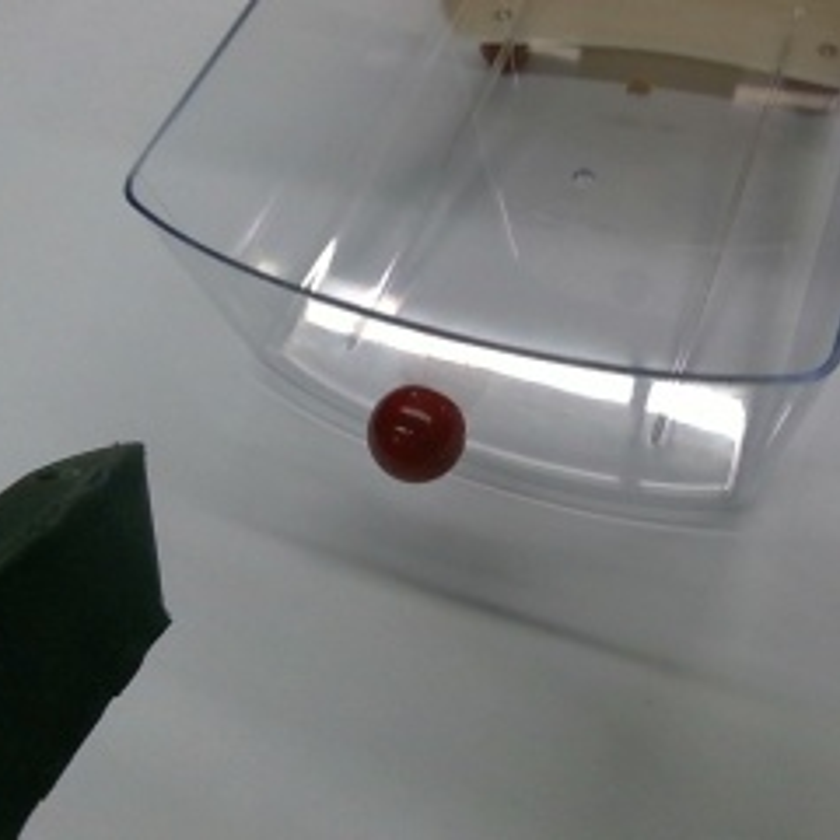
is the knob at (418, 435) thinner than 0.8 centimeters across
Write 1 for yes and 0 for no.
0
Estimate how far from the lens the knob at (418, 435) is.
The camera is 13.9 centimeters from the knob at (418, 435).
How far back from the lens is the drawer at (512, 246)?
The camera is 20.4 centimeters from the drawer at (512, 246).
